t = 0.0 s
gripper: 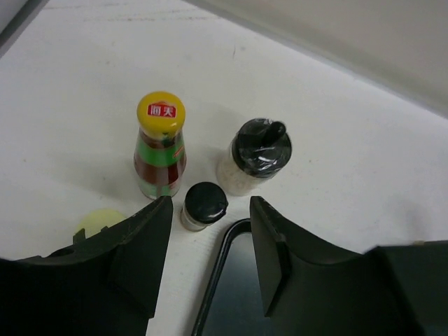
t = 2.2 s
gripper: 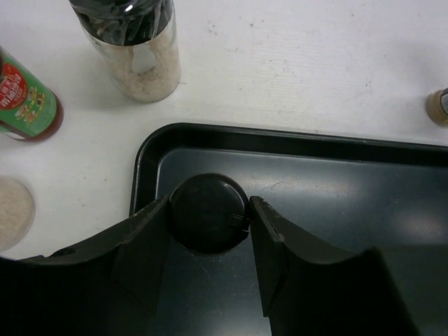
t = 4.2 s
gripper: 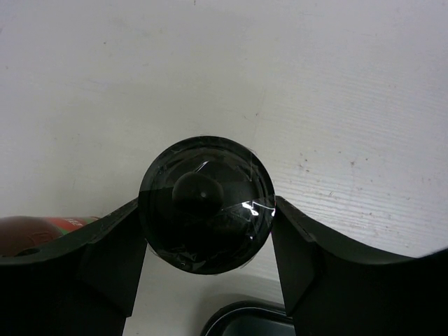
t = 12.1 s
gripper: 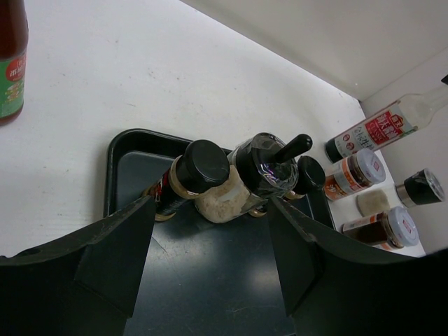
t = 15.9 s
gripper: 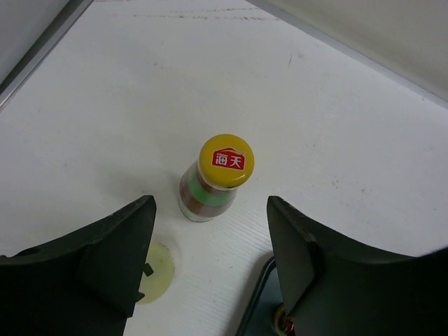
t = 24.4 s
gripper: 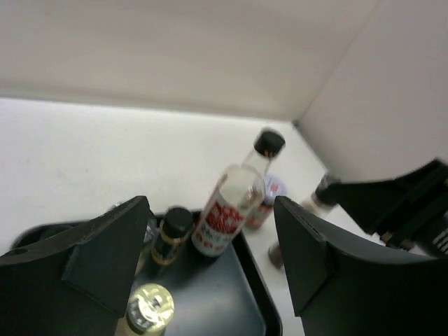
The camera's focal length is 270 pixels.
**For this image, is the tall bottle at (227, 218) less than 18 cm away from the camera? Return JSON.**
{"estimate": false}

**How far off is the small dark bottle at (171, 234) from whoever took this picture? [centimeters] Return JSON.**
{"estimate_cm": 36.3}

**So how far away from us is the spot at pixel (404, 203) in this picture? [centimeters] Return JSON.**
{"estimate_cm": 26.8}

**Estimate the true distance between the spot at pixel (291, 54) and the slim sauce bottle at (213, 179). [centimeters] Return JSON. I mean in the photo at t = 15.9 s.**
{"estimate_cm": 33.9}

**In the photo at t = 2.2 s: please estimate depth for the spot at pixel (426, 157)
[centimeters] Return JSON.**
{"estimate_cm": 25.9}

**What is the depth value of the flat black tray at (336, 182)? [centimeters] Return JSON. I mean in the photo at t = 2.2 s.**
{"estimate_cm": 25.9}

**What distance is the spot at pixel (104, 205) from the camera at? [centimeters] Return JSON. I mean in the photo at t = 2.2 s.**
{"estimate_cm": 23.7}

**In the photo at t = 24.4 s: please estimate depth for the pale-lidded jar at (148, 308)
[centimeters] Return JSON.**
{"estimate_cm": 27.3}

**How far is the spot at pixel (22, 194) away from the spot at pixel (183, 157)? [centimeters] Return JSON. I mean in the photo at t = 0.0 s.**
{"estimate_cm": 21.6}

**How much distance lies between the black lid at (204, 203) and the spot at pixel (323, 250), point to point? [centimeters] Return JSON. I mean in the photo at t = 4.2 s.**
{"estimate_cm": 4.7}

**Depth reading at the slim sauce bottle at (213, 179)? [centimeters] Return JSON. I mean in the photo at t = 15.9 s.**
{"estimate_cm": 15.8}

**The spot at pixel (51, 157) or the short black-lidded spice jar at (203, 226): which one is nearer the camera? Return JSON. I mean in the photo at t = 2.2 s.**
{"estimate": "short black-lidded spice jar at (203, 226)"}

